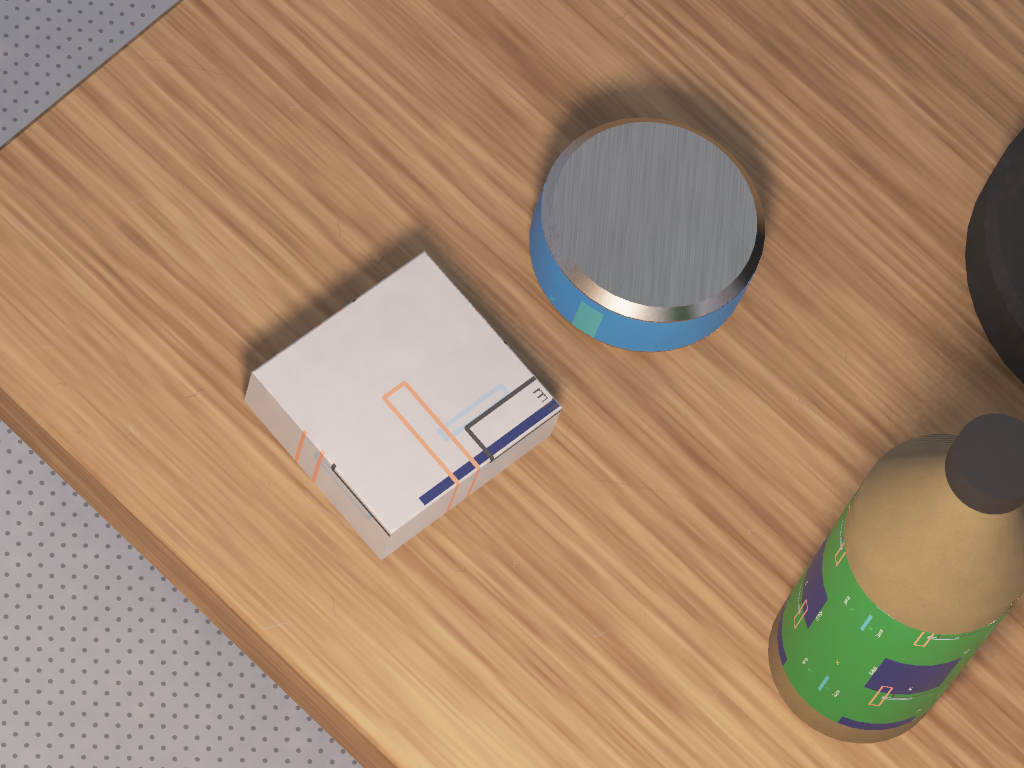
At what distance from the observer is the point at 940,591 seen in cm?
126.7

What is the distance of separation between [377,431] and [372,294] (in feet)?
0.18

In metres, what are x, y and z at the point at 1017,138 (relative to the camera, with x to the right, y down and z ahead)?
(0.193, -0.094, 1.470)

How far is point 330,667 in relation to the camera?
1369mm

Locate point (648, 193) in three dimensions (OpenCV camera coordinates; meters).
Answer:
(0.051, -0.071, 1.429)

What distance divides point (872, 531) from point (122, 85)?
0.36 meters

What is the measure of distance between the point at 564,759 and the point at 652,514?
0.10 metres

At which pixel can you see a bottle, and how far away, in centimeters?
(905, 583), 127.0 centimeters

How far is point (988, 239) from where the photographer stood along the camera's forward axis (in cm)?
145.0

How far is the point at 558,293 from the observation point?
1.43 m

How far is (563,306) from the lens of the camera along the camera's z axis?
1.43 meters

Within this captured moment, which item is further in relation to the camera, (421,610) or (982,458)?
(421,610)

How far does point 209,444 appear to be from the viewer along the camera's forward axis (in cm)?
139.7

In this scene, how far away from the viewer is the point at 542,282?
143.7 cm

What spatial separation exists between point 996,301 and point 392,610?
260mm

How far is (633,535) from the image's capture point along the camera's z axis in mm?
1410

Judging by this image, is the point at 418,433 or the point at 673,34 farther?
the point at 673,34

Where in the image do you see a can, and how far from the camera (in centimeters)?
[646,234], 142.2 centimeters
